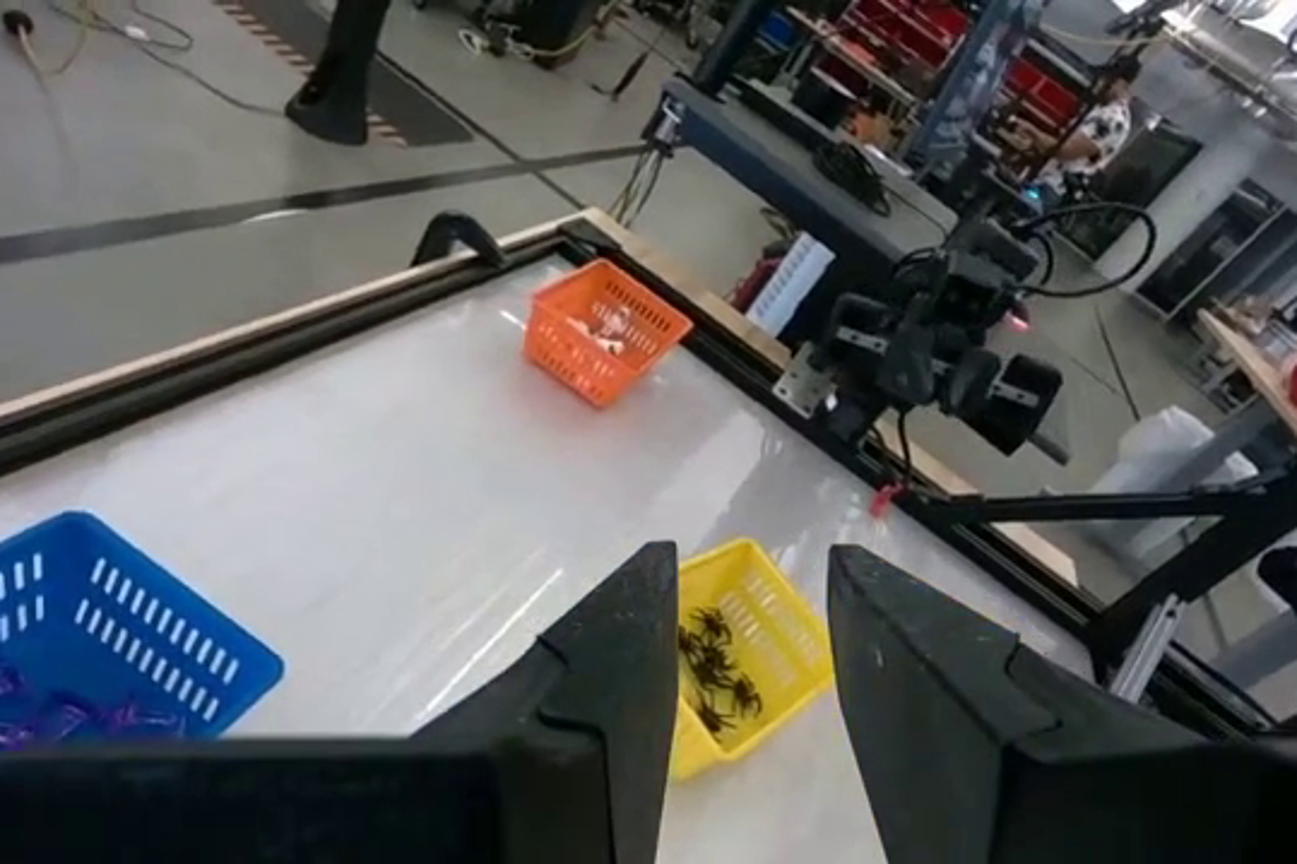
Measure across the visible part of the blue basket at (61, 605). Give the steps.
Real size ≈ 8.0 cm
Edges: (74, 512), (95, 704)
Apparent size = √((95 − 74)² + (704 − 512)²) = 193 px
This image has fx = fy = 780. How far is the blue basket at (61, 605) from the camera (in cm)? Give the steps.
Distance = focal length × real size / apparent size = 780 × 8.0 / 193 = 32.3 cm
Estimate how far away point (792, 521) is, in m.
0.702
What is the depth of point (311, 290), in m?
2.035
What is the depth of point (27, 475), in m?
0.378
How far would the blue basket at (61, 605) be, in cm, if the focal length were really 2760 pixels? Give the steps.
Distance = focal length × real size / apparent size = 2760 × 8.0 / 193 = 114.4 cm
